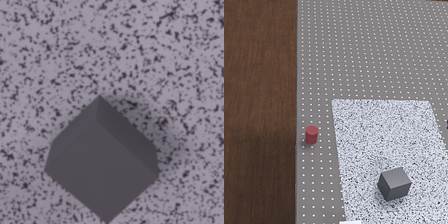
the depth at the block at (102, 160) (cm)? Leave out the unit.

36.8

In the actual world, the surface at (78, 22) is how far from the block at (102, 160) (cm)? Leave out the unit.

8.5

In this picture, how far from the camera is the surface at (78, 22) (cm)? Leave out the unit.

39.0

